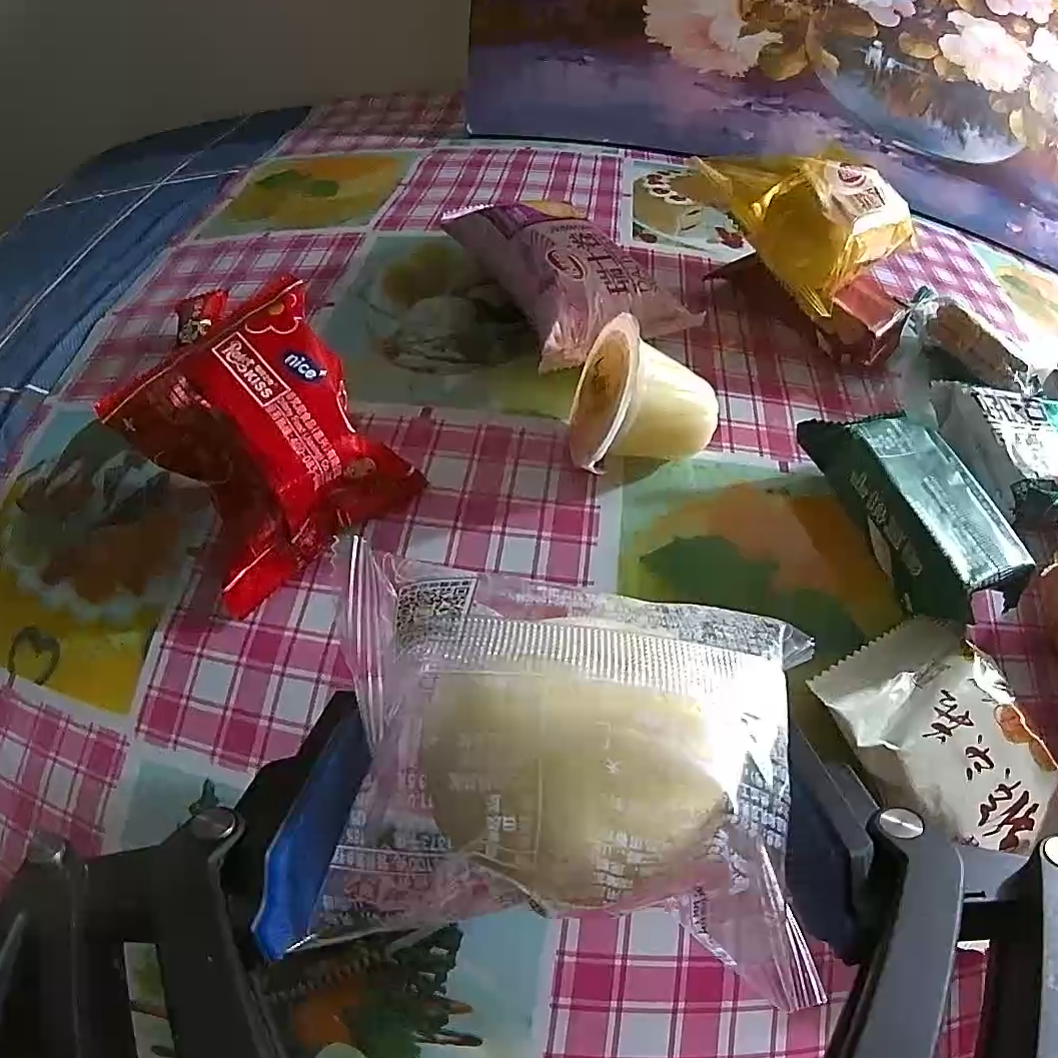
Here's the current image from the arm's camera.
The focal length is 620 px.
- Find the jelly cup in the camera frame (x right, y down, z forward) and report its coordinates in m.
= (0.027, -0.039, 0.170)
